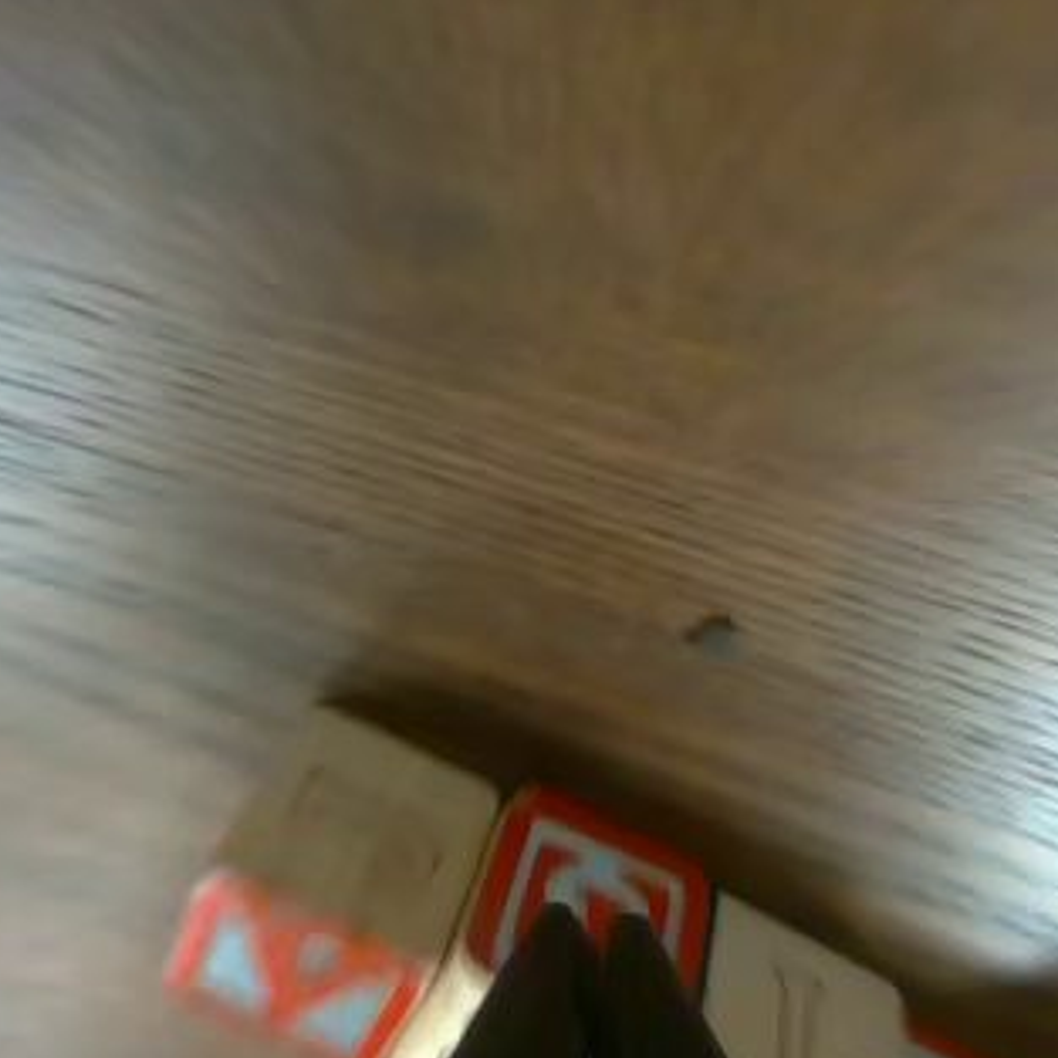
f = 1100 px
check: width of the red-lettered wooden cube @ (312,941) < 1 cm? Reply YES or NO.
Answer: NO
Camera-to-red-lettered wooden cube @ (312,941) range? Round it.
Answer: about 13 cm
